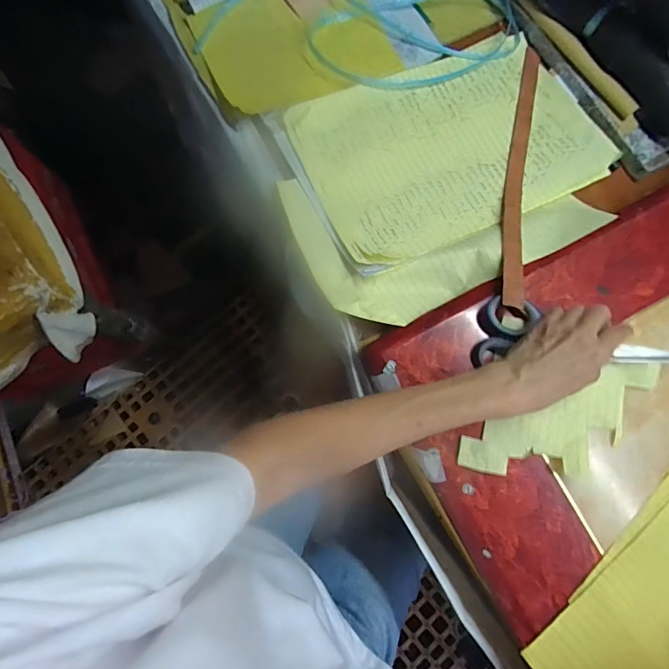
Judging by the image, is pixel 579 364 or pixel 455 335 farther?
pixel 455 335

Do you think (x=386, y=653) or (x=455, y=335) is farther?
(x=386, y=653)

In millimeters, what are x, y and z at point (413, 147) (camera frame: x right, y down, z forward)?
(93, -221, 516)

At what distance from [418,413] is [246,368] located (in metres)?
0.81

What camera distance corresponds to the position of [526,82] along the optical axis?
54.3 cm

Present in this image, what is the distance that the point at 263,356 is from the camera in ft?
3.64

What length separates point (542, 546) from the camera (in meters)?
0.40

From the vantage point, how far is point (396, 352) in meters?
0.44

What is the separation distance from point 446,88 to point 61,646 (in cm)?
60.4

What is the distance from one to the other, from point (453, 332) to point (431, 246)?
0.10m

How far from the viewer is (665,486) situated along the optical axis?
415 millimetres

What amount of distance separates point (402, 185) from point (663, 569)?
1.504ft

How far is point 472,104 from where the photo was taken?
533 millimetres

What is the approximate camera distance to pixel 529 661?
38.5cm

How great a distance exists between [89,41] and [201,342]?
949 mm

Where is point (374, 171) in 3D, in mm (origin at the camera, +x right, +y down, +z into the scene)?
(46, -188, 506)

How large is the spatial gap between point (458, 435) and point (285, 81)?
44.0cm

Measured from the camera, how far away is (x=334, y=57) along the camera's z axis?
526 mm

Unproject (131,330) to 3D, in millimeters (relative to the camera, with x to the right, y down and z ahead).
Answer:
(-357, -7, 767)

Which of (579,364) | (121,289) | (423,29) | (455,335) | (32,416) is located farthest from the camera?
(121,289)

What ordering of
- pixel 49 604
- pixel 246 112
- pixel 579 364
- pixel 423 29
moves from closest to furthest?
pixel 49 604
pixel 579 364
pixel 246 112
pixel 423 29

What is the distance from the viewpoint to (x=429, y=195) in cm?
50.3

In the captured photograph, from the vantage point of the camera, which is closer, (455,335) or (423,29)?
(455,335)
